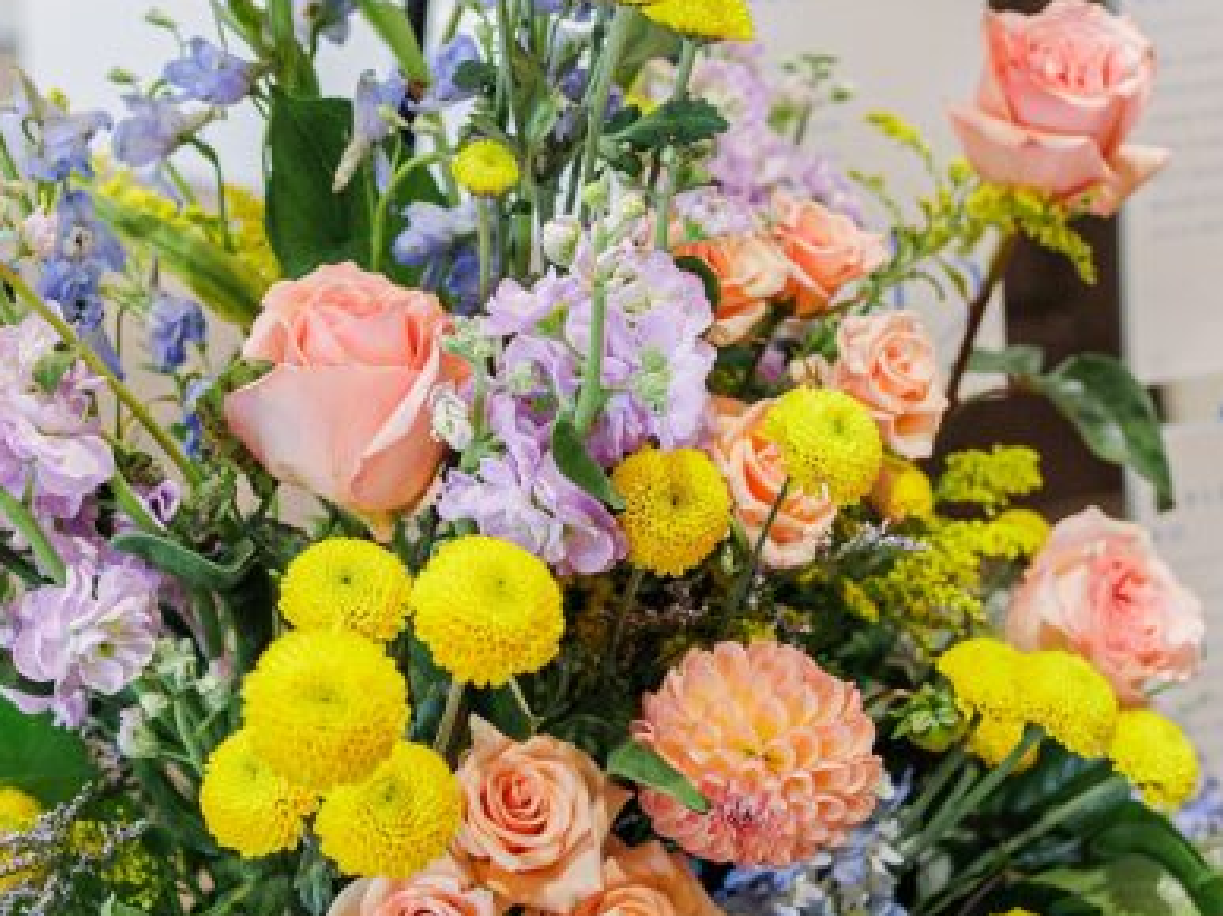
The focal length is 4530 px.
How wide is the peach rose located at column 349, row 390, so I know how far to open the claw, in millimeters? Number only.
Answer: 71
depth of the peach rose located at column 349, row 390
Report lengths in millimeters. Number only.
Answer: 1307
